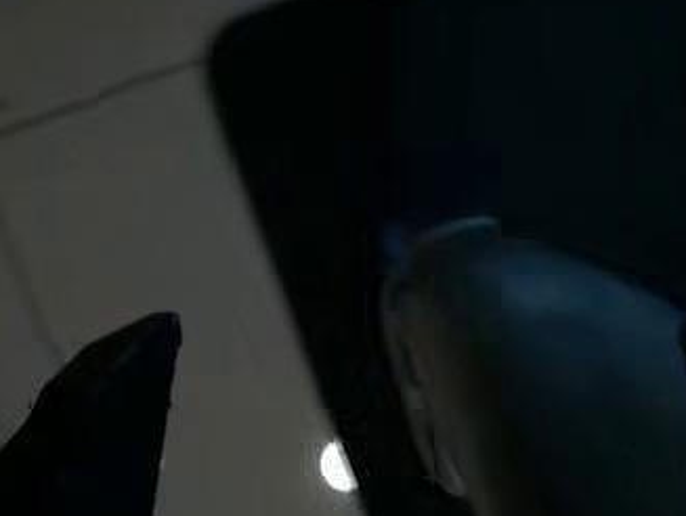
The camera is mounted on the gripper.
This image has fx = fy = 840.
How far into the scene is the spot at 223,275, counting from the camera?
approx. 578 mm
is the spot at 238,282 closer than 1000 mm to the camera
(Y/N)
Y
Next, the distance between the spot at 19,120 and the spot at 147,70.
approx. 93 mm
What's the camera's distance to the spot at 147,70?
approx. 566 mm
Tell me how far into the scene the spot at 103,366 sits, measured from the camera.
approx. 92 mm
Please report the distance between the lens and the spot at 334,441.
approx. 591 mm
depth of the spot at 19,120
approx. 568 mm
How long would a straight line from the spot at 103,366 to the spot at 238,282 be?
approx. 489 mm
